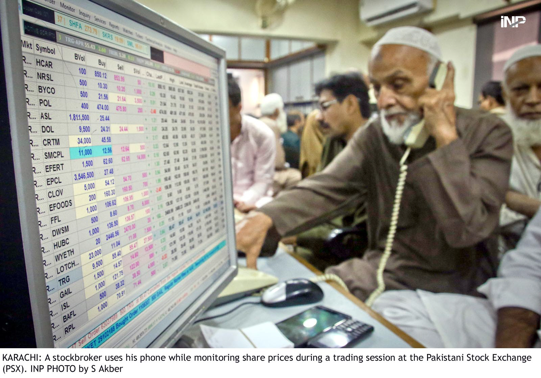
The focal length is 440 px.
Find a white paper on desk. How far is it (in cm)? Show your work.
Location: (246, 337)
Opposite edges: (203, 334), (292, 343)
Apparent span = sqrt((292 - 203)^2 + (343 - 334)^2) = 89 px
True span: about 13.5 cm
Distance = focal length * true span / apparent span = 440 * 13.5 / 89 = 66.7 cm
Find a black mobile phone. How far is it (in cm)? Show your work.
Location: (310, 324)
Opposite edges: (282, 333), (348, 315)
Apparent span = sqrt((348 - 282)^2 + (333 - 315)^2) = 68 px
True span: about 10.8 cm
Distance = focal length * true span / apparent span = 440 * 10.8 / 68 = 69.9 cm
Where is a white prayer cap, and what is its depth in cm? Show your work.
Location: (412, 39)
Opposite edges: (381, 37), (439, 44)
Apparent span = sqrt((439 - 381)^2 + (44 - 37)^2) = 58 px
True span: about 13.2 cm
Distance = focal length * true span / apparent span = 440 * 13.2 / 58 = 100.1 cm
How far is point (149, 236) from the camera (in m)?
0.535
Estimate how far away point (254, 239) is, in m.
0.911
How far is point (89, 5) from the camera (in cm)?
46.3
